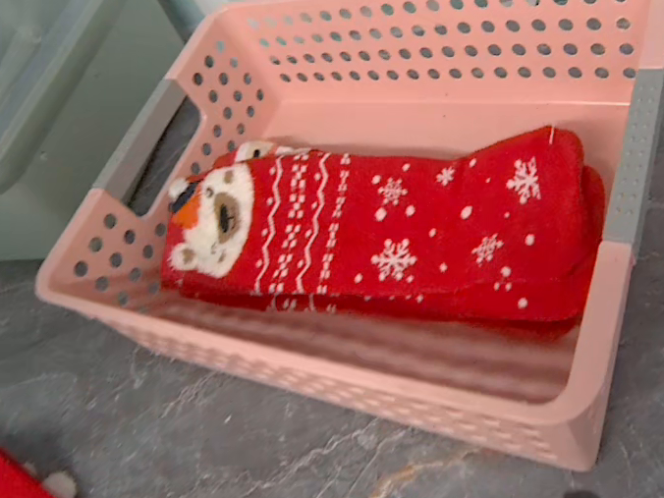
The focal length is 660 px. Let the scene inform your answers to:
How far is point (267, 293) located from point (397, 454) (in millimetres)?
104

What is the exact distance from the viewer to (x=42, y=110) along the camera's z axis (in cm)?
43.6

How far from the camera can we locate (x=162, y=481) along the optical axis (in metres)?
0.377

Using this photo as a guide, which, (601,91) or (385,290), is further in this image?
(601,91)

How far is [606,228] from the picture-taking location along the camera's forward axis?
9.13 inches

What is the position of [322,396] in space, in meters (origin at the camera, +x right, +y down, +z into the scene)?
(-0.002, 0.066, 0.335)

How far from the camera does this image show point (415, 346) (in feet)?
1.104

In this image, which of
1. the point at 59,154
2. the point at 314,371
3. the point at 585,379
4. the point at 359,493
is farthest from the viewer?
the point at 59,154

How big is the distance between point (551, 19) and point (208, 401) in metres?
0.275

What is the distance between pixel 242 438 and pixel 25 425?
0.168 m

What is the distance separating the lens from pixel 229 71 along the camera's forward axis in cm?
45.9

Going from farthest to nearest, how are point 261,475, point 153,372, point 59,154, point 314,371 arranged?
1. point 59,154
2. point 153,372
3. point 261,475
4. point 314,371

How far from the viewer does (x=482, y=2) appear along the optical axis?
355 millimetres

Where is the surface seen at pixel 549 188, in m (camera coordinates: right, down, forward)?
(0.106, -0.028, 0.309)

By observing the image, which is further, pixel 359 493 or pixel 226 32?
pixel 226 32

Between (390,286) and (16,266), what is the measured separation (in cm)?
35.1

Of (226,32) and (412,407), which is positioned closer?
(412,407)

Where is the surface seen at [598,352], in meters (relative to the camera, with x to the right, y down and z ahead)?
(0.088, 0.031, 0.211)

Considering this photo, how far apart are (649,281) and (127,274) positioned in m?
0.295

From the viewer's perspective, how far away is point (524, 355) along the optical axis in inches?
12.09

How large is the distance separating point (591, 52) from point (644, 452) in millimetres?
194

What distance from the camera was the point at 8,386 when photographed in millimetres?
479

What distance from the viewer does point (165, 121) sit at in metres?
0.426
